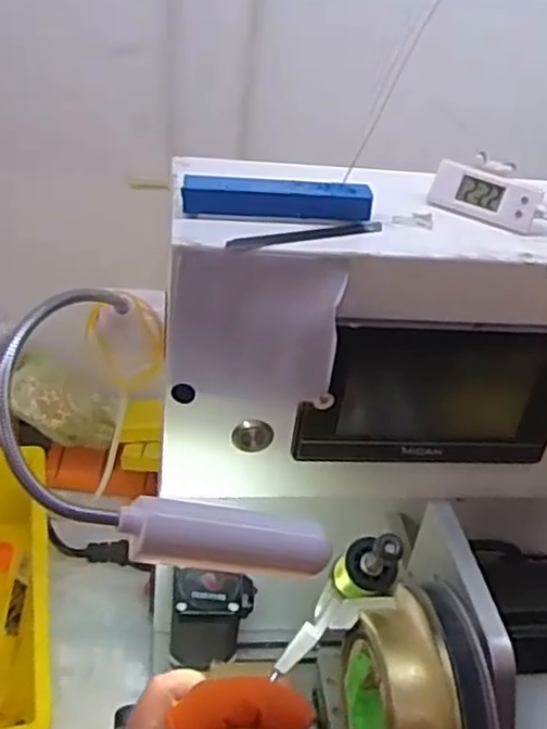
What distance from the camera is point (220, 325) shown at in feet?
1.13

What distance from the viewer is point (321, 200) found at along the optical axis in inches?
13.51

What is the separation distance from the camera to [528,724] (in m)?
0.51

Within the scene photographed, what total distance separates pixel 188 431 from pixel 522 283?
6.94 inches

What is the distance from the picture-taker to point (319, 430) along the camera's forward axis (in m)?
0.38

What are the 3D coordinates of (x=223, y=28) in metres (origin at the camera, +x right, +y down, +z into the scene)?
(-0.037, -0.245, 0.550)

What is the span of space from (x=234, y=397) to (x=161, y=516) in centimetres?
11.1

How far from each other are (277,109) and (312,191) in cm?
28.0

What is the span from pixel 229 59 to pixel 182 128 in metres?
0.06

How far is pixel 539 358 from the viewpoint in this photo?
1.252 feet

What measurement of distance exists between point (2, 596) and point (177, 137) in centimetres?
37.1

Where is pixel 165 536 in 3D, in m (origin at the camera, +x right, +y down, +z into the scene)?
(-0.039, 0.062, 0.273)

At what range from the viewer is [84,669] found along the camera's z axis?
0.52 meters

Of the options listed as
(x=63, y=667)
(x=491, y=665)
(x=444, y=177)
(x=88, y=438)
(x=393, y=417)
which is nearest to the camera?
(x=491, y=665)

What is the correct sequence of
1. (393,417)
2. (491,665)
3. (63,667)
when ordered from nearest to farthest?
1. (491,665)
2. (393,417)
3. (63,667)

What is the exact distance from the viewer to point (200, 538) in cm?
28.2

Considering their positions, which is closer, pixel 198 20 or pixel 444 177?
pixel 444 177

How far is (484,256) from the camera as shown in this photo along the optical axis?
34.4 cm

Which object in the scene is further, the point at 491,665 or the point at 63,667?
the point at 63,667

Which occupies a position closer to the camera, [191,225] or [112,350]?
[191,225]

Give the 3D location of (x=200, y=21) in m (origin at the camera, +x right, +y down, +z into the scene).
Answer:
(-0.053, -0.248, 0.544)

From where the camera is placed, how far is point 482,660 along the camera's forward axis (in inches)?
13.06

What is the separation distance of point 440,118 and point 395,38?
0.08 m
